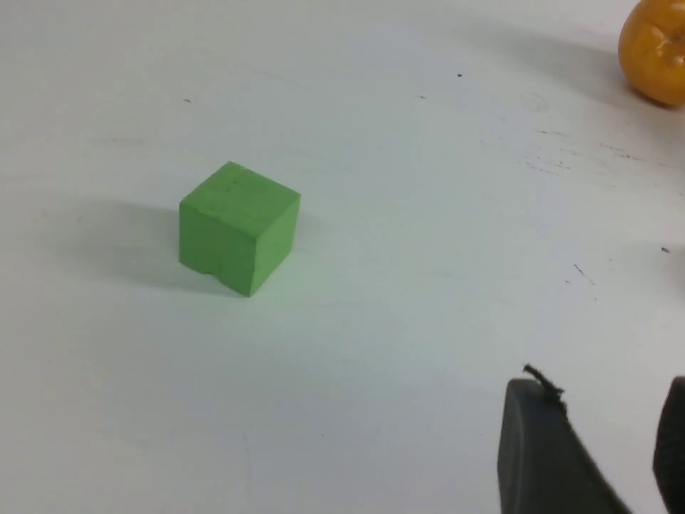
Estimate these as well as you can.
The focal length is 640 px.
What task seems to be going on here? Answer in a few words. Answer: Probably picking up an object
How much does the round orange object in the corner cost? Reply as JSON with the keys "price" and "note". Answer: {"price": null, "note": "The price can't be told from the photo."}
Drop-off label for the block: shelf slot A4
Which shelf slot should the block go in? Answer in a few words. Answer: Slot A4
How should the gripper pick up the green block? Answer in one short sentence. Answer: Close the fingers on two opposite sides of the block and lift it straight up.
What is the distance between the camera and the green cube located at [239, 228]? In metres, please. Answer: Depth: 0.246 metres.
